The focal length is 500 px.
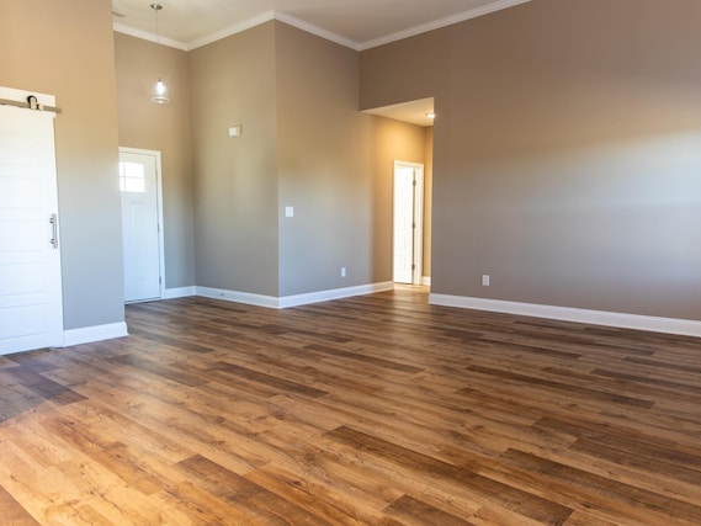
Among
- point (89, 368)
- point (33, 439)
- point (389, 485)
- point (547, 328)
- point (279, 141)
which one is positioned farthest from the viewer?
point (279, 141)

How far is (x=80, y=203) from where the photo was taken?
4.43 m

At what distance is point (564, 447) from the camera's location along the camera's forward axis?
2.50 metres

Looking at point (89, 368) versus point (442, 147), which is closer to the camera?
point (89, 368)

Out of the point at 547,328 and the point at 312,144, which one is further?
the point at 312,144

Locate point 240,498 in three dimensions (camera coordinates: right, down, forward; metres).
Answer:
(-0.44, 0.95, 2.00)

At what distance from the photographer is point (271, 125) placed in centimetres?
619

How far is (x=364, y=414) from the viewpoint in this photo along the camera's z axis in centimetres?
291

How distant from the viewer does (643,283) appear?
16.9 ft

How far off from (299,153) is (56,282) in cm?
332

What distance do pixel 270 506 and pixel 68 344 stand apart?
10.9 ft

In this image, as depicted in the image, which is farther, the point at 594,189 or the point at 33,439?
the point at 594,189

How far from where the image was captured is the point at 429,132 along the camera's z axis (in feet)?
28.0

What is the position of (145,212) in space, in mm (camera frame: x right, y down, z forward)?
(-2825, -698, 6793)

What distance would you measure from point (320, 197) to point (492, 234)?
2.31 m

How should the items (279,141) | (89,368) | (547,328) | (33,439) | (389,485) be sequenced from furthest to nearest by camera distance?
(279,141)
(547,328)
(89,368)
(33,439)
(389,485)

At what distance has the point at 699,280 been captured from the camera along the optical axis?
15.9 ft

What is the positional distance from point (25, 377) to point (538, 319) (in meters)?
4.97

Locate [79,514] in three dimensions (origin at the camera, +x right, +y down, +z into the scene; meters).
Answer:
(-1.04, 0.96, 1.88)

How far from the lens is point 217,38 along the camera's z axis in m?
6.66

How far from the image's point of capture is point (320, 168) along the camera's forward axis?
267 inches

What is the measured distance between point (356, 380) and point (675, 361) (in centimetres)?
258

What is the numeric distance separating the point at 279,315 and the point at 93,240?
86.7 inches
